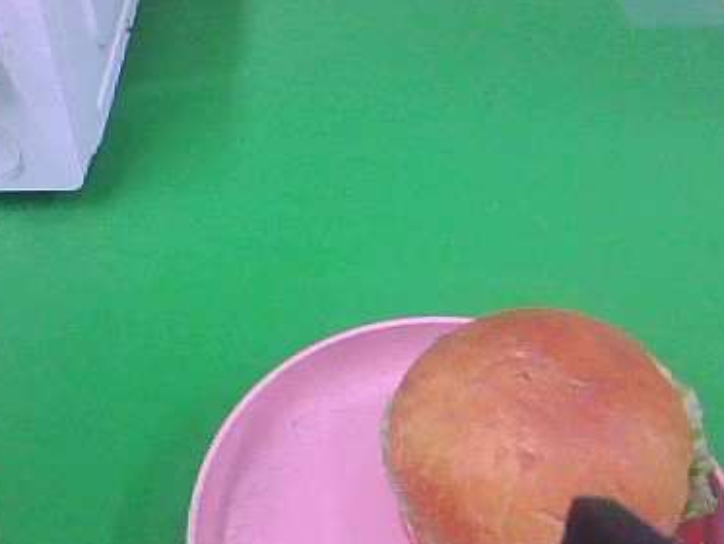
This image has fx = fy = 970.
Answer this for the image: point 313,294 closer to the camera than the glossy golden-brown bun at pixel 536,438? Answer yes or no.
No.
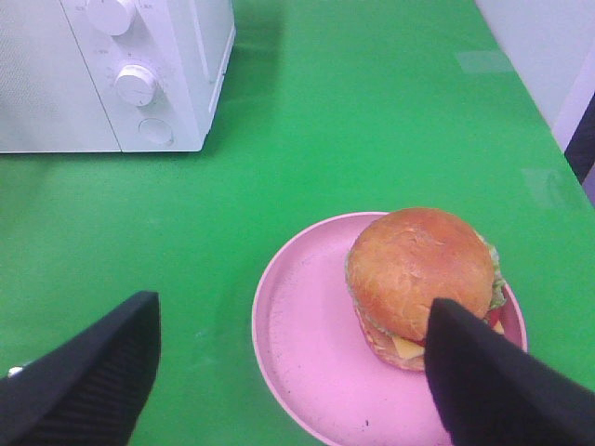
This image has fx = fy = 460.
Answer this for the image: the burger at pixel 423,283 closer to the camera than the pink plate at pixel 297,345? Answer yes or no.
Yes.
